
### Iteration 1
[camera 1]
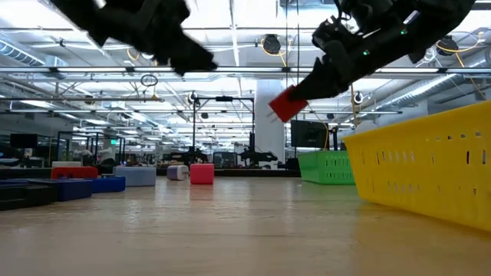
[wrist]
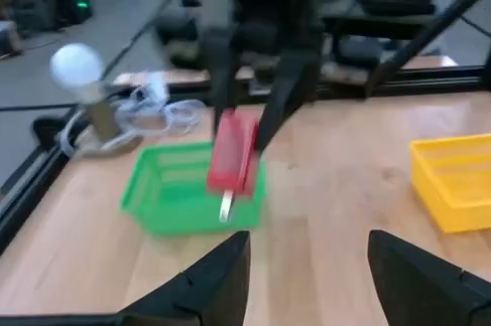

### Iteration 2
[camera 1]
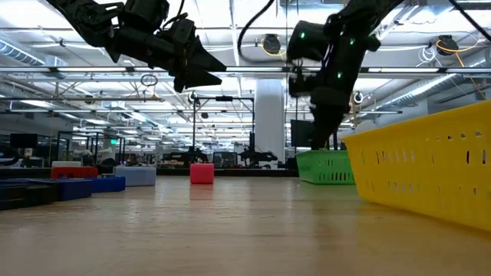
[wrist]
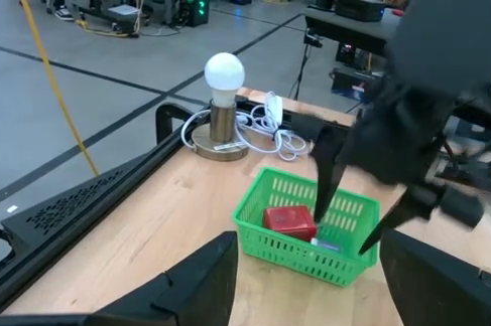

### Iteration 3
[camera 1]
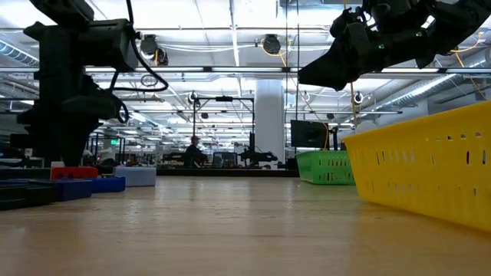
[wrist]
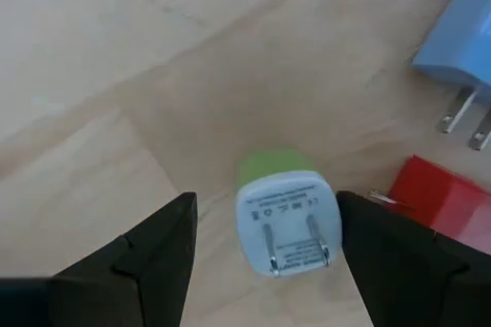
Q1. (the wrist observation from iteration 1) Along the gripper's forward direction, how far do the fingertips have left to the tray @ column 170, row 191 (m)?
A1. 0.298

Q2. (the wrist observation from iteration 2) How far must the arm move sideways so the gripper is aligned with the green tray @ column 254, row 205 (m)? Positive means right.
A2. -0.039

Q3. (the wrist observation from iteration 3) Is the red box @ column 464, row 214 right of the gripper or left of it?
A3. right

